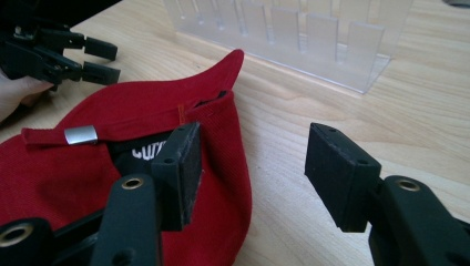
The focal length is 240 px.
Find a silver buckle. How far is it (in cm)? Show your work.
Pixel: (81, 134)
Endpoints: (66, 136), (96, 133)
Apparent size = √((96 - 66)² + (136 - 133)²) = 30 px
True size ≈ 2.9 cm
Distance = focal length · true size / apparent size = 240 · 2.9 / 30 = 23.2 cm
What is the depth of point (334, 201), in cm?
8.3
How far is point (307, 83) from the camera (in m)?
0.255
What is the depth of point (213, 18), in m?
0.304
